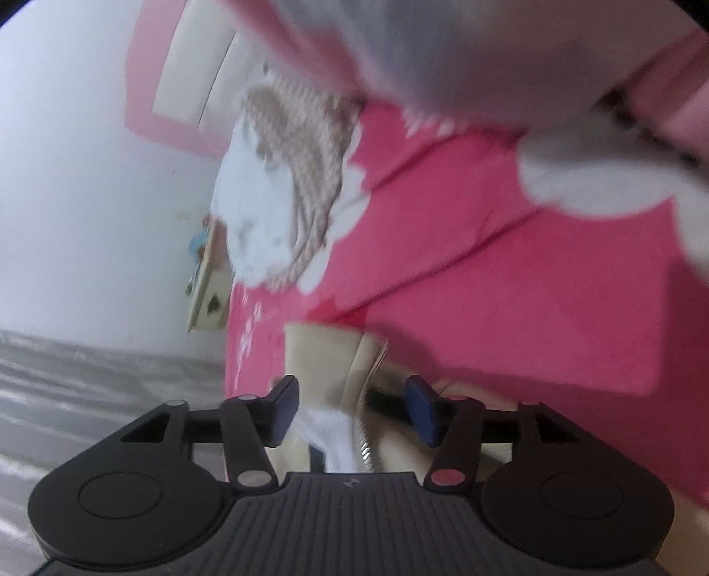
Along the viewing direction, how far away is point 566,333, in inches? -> 4.8 in.
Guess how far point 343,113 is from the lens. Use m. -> 0.334 m.
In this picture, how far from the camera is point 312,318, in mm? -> 355 mm.
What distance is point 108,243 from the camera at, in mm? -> 1236 mm.
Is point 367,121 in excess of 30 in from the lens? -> Nope.
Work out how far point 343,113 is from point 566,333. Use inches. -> 13.0 in.
